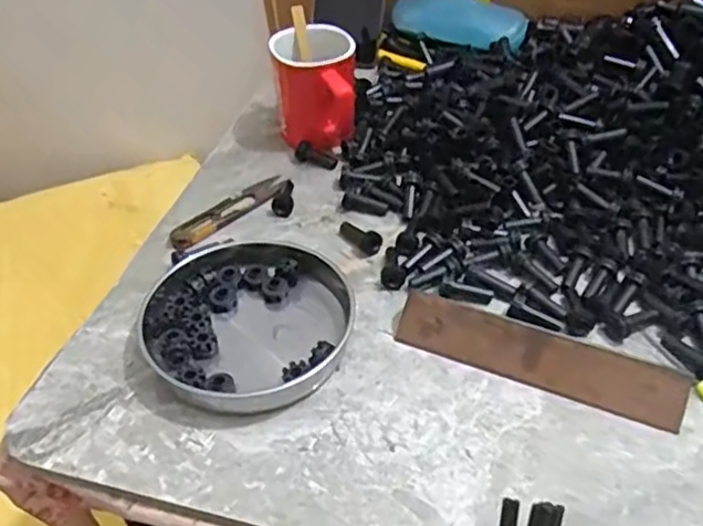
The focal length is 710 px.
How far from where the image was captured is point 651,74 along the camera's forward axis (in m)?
0.674

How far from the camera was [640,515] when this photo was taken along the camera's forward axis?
1.279 ft

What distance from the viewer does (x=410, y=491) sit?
1.327ft

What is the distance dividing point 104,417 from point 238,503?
11.1cm

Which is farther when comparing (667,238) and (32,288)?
(32,288)

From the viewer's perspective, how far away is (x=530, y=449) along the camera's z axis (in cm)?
42.3

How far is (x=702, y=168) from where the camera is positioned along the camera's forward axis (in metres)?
0.586

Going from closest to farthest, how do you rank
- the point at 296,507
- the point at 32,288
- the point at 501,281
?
the point at 296,507, the point at 501,281, the point at 32,288

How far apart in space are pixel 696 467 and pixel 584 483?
0.223 feet

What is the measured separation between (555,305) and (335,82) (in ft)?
0.870

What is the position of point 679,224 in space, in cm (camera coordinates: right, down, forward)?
(25.5, -3.0, 55.0)

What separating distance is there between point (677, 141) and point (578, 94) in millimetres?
98

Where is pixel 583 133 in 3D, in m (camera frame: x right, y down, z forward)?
(0.197, -0.110, 0.602)

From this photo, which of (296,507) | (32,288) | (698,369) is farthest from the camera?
(32,288)

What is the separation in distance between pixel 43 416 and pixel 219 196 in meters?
0.245

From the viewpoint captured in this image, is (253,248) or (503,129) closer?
(253,248)

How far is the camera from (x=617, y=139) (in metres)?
0.603

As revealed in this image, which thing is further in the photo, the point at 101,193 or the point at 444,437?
the point at 101,193

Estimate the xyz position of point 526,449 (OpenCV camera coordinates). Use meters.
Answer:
(0.105, 0.111, 0.423)

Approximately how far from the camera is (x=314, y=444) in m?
0.428

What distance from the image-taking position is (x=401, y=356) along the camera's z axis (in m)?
0.479

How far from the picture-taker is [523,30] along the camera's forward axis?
2.456 ft

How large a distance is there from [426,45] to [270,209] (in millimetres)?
305
